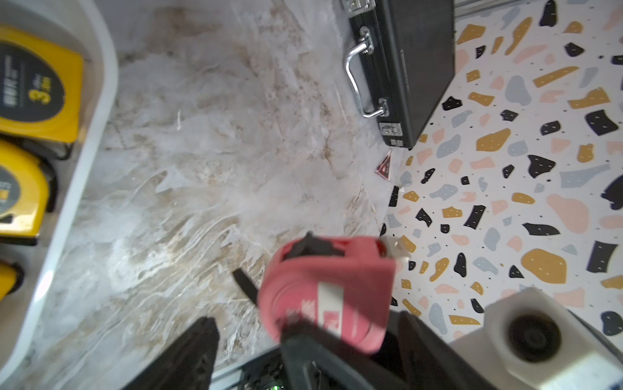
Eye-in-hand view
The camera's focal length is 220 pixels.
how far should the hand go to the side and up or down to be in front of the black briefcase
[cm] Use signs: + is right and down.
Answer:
(13.0, -14.8)
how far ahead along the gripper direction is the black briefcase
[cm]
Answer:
30.1
